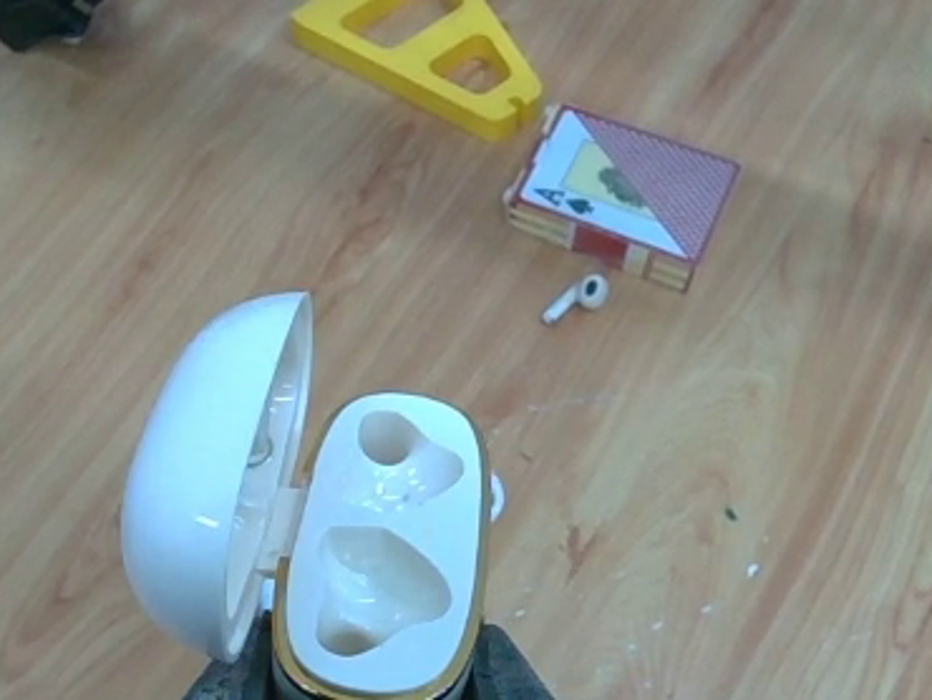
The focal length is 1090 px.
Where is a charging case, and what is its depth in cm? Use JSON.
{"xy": [361, 535], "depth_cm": 12.5}
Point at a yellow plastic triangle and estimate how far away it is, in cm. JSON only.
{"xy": [464, 39], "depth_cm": 54.5}
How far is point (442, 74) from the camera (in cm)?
55.0
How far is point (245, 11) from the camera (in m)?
0.577
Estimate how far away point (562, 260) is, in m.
0.507
